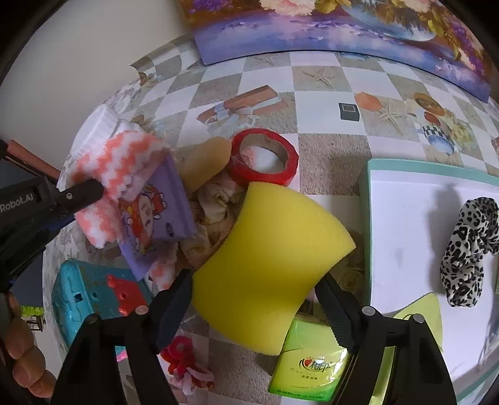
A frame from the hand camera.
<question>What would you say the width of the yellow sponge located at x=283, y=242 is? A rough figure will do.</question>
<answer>It's about 6cm across.</answer>
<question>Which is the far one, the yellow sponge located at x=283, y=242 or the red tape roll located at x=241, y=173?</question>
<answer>Looks like the red tape roll.</answer>
